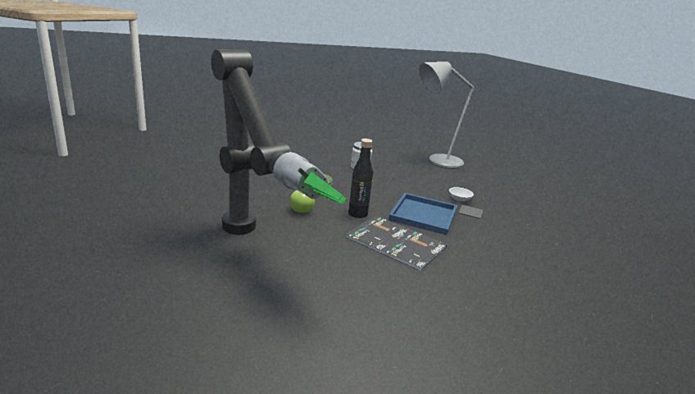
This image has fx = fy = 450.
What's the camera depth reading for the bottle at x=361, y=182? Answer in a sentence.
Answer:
The camera is separated from the bottle at x=361, y=182 by 1.28 metres.
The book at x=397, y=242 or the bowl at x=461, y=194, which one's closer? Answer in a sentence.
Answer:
When the bowl at x=461, y=194 and the book at x=397, y=242 are compared by distance to the camera, the closer is the book.
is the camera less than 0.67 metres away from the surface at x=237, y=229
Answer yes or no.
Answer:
No.
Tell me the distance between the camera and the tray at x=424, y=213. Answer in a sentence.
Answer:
The tray at x=424, y=213 appears at a camera distance of 1.39 metres.
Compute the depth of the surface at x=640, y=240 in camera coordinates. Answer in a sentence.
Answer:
The surface at x=640, y=240 has a depth from the camera of 1.37 metres.
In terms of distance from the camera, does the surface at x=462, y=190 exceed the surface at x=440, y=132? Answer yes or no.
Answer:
No.
